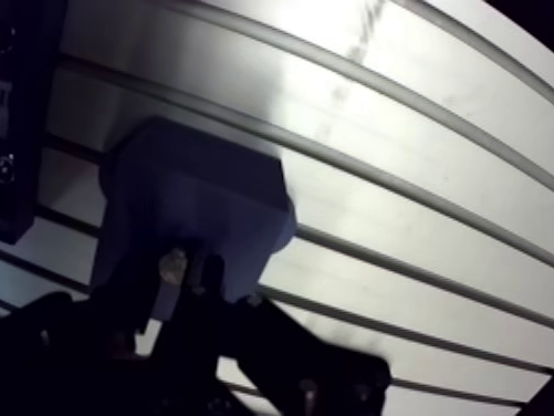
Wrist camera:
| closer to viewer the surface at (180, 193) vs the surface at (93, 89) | The surface at (180, 193) |
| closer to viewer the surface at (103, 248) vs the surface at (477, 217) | The surface at (103, 248) |
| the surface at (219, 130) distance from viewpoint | 9.0 inches |
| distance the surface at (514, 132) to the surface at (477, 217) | 2.5 inches |
